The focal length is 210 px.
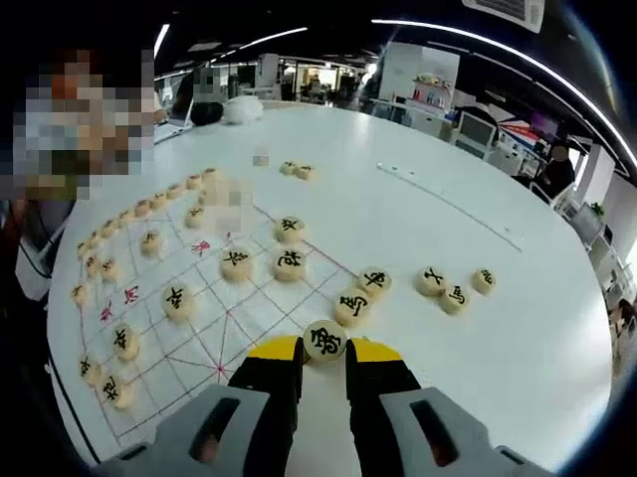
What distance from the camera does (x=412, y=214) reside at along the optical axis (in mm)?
244

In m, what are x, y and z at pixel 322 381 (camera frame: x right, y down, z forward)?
(-0.001, 0.084, 0.105)

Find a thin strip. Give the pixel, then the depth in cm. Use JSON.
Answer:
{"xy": [451, 204], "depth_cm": 28.0}

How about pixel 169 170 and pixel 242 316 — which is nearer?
pixel 242 316

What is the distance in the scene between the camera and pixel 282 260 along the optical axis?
158mm

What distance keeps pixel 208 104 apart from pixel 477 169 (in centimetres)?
92.6

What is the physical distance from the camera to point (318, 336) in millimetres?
110

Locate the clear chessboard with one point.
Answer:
(214, 320)

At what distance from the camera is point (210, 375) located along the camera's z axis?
0.096 metres

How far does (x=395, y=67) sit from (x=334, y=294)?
4914 mm

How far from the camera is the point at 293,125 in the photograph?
540 millimetres

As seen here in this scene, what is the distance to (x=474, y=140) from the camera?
171.0 centimetres

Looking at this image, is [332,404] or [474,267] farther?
[474,267]

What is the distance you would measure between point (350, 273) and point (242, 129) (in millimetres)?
539

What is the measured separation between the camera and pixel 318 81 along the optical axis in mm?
4147

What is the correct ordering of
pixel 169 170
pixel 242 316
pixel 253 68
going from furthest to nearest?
pixel 253 68 → pixel 169 170 → pixel 242 316

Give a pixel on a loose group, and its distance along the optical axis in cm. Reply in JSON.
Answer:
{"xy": [453, 294], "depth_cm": 14.6}

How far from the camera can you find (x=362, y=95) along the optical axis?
389.5 centimetres

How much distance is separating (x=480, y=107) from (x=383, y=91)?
2740mm

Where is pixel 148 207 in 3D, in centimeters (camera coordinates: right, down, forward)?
(-23.3, -4.4, 20.6)
